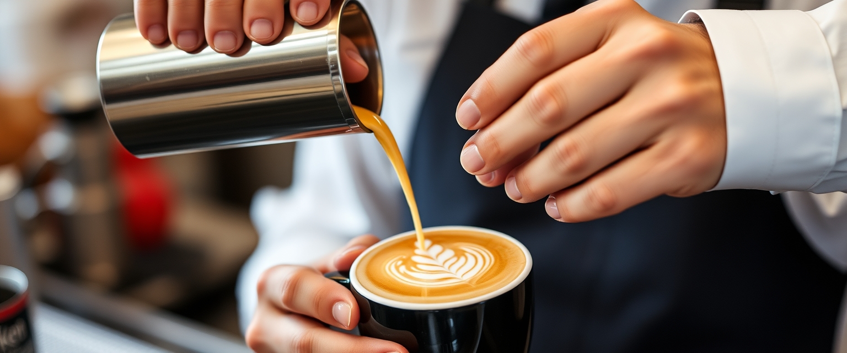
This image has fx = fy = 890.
the shirt cuff at 775,98 depth - 409 mm
the cup rim at 446,303 camera depth - 450 mm
the cup rim at 446,303 to the spot at pixel 216,105 dist - 161 mm
shallower of the spot at pixel 216,105 and the spot at pixel 787,70 - the spot at pixel 787,70
